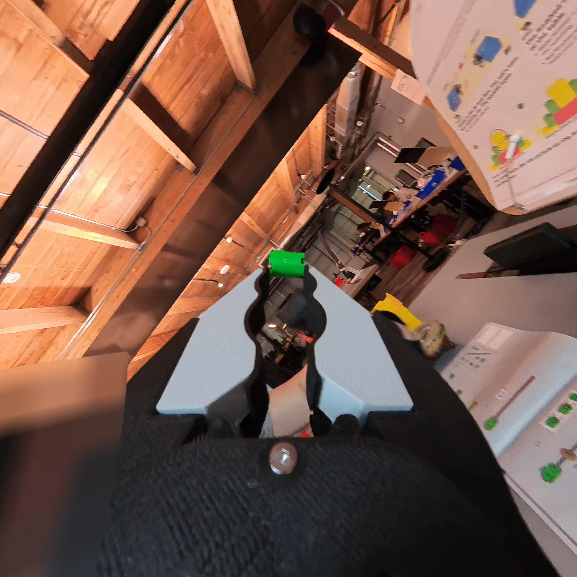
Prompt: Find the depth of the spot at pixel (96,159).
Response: The estimated depth of the spot at pixel (96,159) from the camera is 2.35 meters.

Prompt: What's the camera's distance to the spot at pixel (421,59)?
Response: The distance from the camera to the spot at pixel (421,59) is 0.38 meters.

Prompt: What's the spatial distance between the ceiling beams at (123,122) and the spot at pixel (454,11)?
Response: Measured in 3D, the distance from the ceiling beams at (123,122) to the spot at pixel (454,11) is 2.98 meters.

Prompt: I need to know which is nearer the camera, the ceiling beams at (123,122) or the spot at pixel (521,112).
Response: From the camera's viewpoint, the closer of the ceiling beams at (123,122) and the spot at pixel (521,112) is the spot at pixel (521,112).

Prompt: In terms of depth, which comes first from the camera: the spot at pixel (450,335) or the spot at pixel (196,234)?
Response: Comparing the spot at pixel (450,335) and the spot at pixel (196,234), the smaller distance from the camera belongs to the spot at pixel (450,335).

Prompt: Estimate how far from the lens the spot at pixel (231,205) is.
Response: Judging by eye, the spot at pixel (231,205) is 3.13 meters from the camera.

